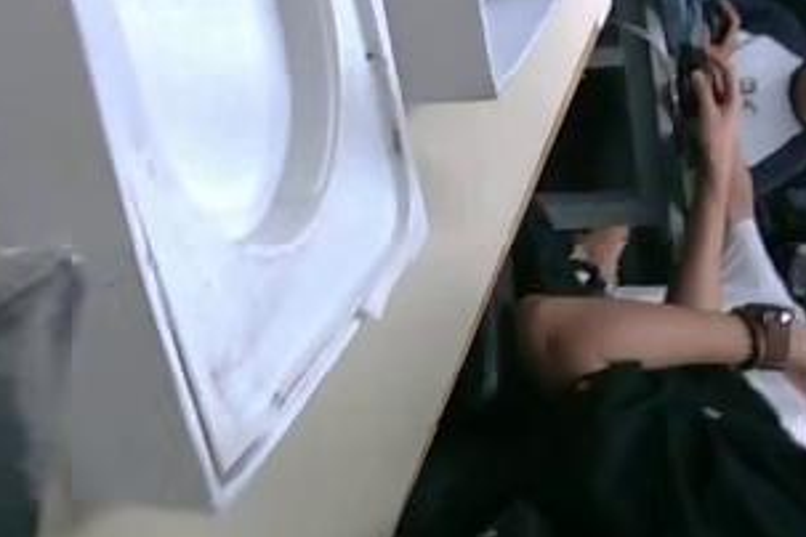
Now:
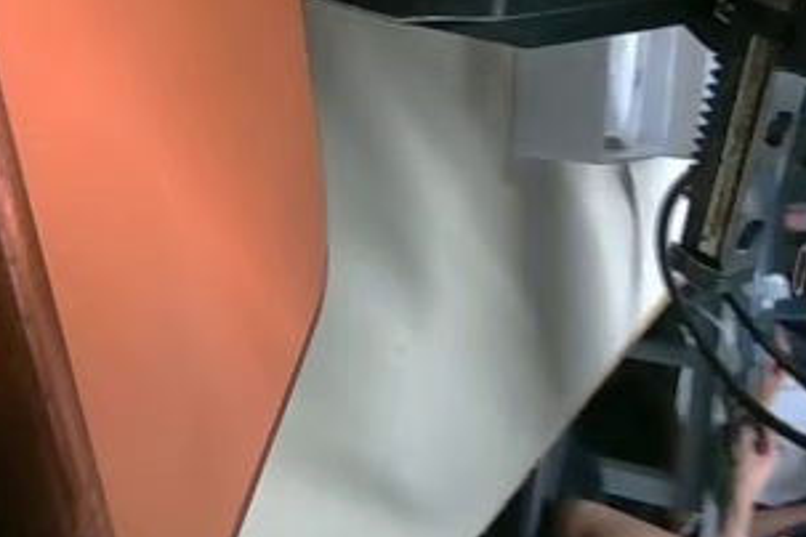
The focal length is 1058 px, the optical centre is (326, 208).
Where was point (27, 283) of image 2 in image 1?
moved
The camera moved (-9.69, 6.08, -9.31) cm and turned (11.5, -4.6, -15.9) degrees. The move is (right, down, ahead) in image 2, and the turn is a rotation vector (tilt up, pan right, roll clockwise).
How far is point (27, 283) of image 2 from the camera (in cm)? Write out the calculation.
Match in image 1: it moved, so can't triangulate
Depth by eye ≈ 5.9 cm
